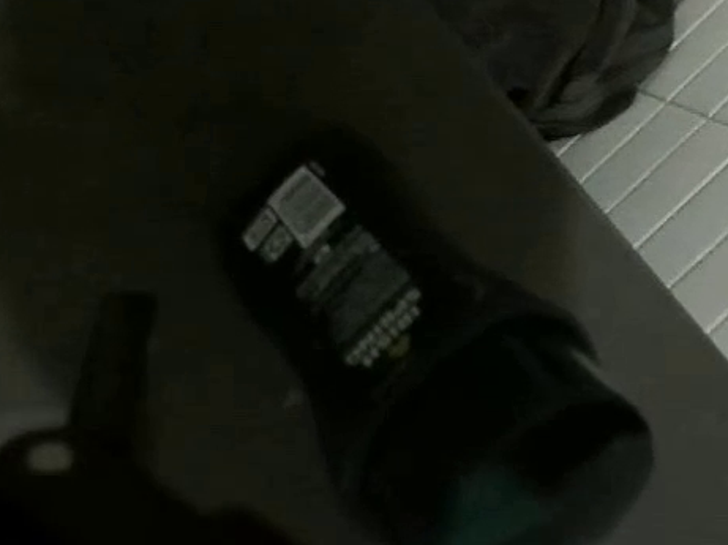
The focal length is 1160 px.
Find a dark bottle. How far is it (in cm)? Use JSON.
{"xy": [488, 449], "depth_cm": 16.0}
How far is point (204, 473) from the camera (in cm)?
30.4
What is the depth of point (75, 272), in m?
0.28
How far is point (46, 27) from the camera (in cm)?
26.1
